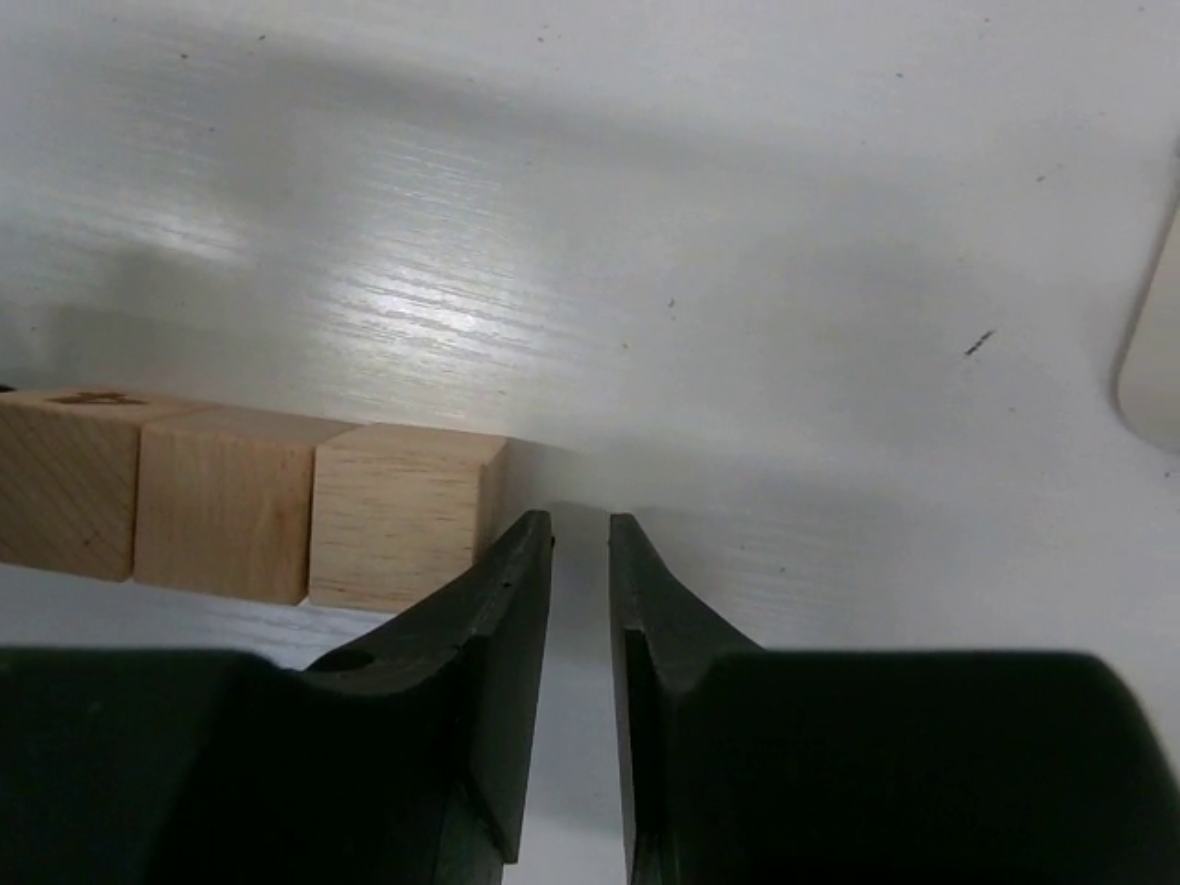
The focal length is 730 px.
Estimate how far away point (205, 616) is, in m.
0.159
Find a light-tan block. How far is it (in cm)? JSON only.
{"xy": [67, 441], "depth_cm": 12.4}
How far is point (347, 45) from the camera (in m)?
0.142
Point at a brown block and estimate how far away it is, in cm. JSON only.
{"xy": [224, 471], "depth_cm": 12.5}
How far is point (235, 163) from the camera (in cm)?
14.6
